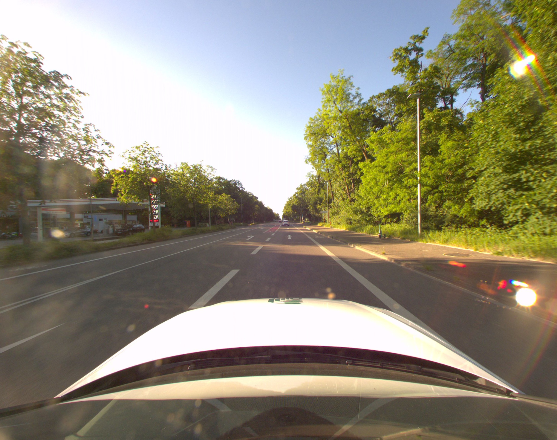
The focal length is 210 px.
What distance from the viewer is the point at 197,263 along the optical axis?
761 centimetres

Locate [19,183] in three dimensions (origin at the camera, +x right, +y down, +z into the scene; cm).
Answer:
(-1445, -193, 1143)

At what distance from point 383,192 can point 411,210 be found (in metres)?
3.87

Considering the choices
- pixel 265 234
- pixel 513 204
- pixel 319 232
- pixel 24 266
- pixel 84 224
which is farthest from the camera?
pixel 84 224

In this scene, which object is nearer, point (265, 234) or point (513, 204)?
point (513, 204)

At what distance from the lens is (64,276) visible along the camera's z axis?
6476 mm

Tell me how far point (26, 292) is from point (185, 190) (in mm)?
24513

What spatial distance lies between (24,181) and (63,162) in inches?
75.5

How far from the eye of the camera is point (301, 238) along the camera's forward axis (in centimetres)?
1804

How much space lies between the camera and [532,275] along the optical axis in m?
4.82

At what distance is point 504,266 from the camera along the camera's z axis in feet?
18.8

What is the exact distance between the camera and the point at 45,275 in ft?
22.2

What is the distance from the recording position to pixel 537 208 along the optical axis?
23.9 feet

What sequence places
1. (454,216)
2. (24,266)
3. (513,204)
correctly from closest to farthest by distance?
(513,204)
(24,266)
(454,216)

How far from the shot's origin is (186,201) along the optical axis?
96.4 feet

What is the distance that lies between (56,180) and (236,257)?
1041 centimetres

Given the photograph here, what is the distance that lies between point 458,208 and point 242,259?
1208cm

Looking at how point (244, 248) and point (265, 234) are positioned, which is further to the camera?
point (265, 234)

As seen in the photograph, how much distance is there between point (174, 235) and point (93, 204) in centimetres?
1588

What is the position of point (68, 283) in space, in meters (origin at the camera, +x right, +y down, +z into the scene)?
(-5.69, 1.68, 5.53)

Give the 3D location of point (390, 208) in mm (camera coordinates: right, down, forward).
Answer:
(8137, -799, 15740)

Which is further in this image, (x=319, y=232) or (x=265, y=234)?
(x=319, y=232)

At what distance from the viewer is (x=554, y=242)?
251 inches
